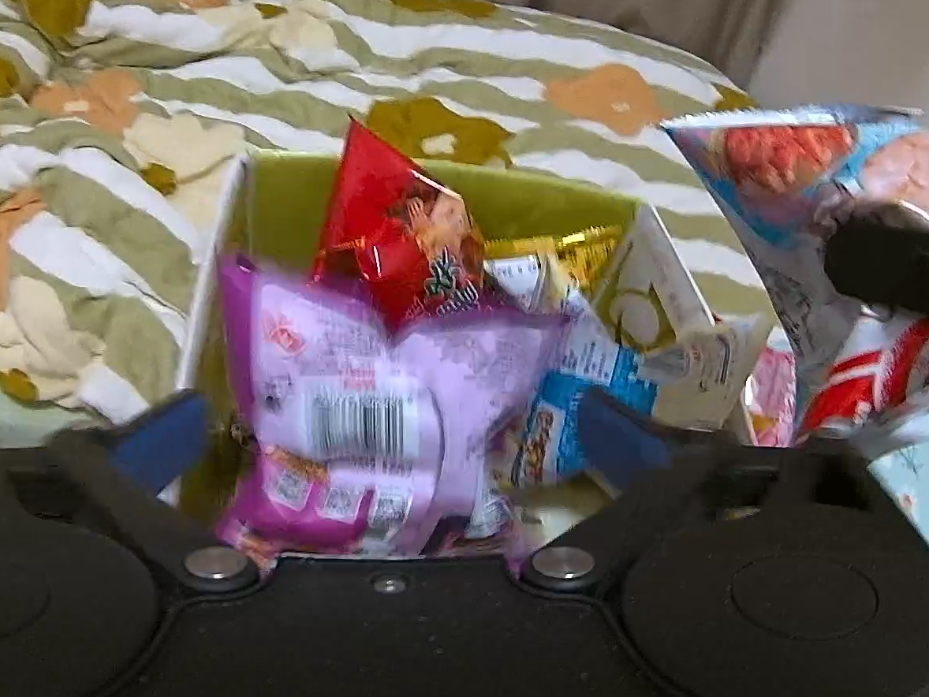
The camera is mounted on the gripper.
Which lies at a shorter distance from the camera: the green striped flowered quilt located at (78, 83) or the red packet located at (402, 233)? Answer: red packet
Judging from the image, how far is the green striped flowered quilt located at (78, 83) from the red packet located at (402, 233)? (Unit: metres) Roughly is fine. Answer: 0.83
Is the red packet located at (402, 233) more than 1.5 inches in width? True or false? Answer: True
